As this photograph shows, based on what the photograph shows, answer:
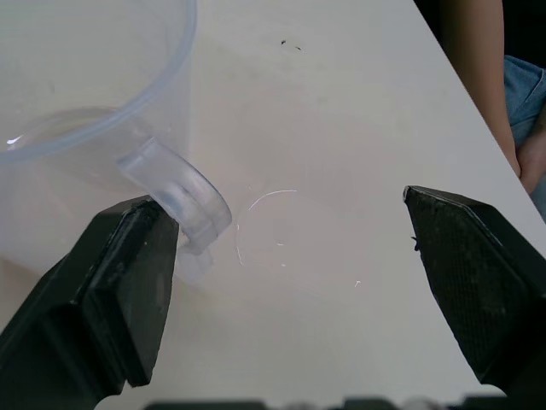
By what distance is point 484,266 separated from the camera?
2.60 inches

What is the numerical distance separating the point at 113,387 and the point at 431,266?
7.7 cm

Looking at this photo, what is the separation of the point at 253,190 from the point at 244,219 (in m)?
0.018

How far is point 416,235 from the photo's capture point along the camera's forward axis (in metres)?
0.096

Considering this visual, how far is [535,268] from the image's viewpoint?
5.9cm

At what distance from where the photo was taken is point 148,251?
70mm

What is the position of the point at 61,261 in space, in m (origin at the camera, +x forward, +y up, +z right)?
(0.061, -0.011, -0.039)

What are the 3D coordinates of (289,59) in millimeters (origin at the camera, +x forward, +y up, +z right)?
(241, 104, 12)

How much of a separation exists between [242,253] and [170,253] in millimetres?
84

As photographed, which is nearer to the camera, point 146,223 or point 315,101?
point 146,223

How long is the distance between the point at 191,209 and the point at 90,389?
4.2 cm

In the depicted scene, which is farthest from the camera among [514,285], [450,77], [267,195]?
[450,77]

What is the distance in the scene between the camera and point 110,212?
0.071 m

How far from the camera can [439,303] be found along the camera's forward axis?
81 mm

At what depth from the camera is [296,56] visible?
244 mm

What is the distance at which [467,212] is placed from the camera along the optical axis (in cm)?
7.1

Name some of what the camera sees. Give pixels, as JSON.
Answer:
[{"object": "wide clear plastic cup", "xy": [77, 128]}]

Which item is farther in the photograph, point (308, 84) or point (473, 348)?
point (308, 84)
